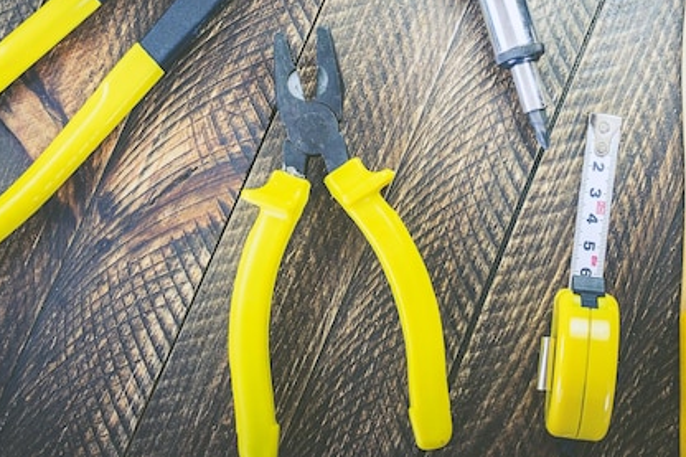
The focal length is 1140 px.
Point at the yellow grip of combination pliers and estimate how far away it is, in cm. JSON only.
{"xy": [404, 294], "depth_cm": 41.5}
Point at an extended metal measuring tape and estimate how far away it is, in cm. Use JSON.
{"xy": [587, 306], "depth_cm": 43.0}
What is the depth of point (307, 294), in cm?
45.4
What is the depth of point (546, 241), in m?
0.454
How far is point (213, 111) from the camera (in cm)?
46.4
